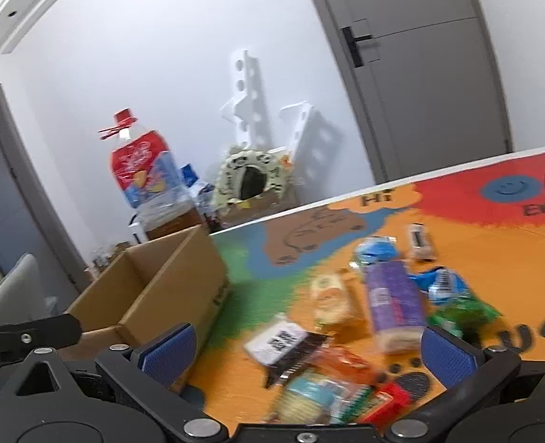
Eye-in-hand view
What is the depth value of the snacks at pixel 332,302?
332 millimeters from the camera.
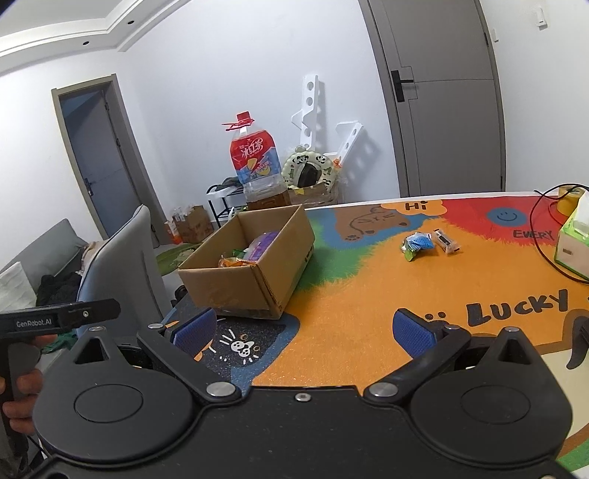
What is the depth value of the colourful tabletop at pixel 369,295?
397 millimeters from the camera.
